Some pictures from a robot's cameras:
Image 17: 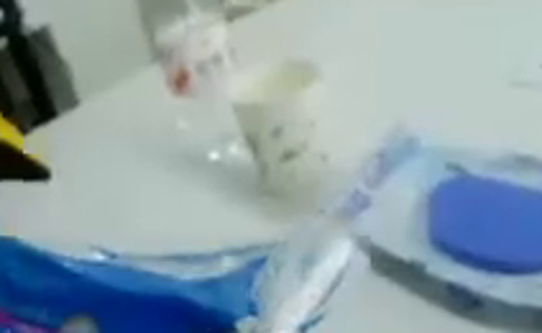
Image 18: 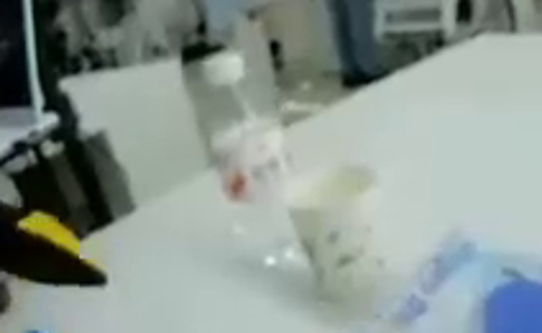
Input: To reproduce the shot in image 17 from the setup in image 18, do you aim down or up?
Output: Down.
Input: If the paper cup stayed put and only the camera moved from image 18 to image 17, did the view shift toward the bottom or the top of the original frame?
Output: The bottom.
